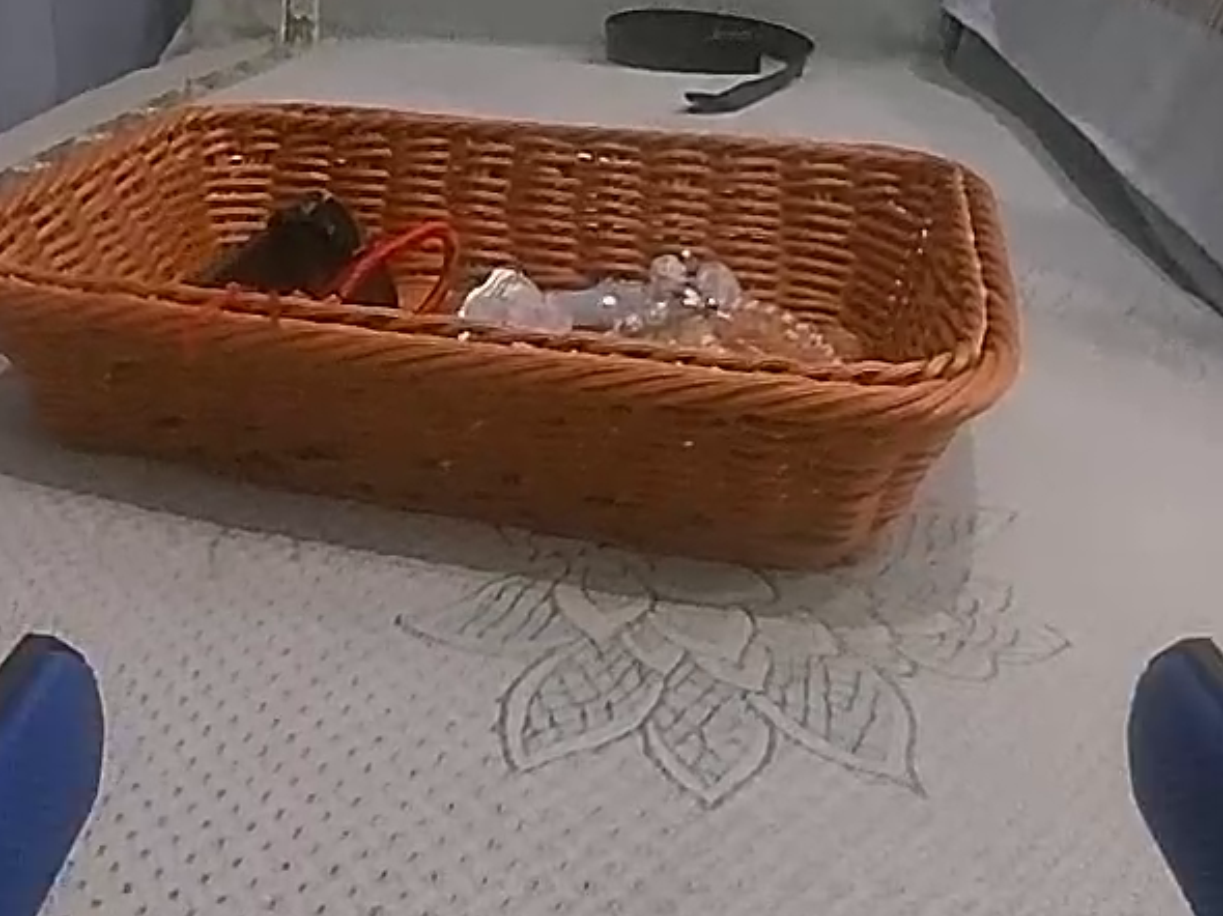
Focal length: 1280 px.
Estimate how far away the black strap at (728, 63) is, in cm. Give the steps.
Actual size ≈ 17.6 cm
Edge pixels: (612, 63), (807, 63)
Size in pixels = 807 - 612 = 195 px
Distance from the camera = focal length × actual size / size in pixels = 1280 × 17.6 / 195 = 115.5 cm
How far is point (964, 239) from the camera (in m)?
0.339
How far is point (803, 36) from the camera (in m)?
1.132
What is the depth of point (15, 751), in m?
0.092
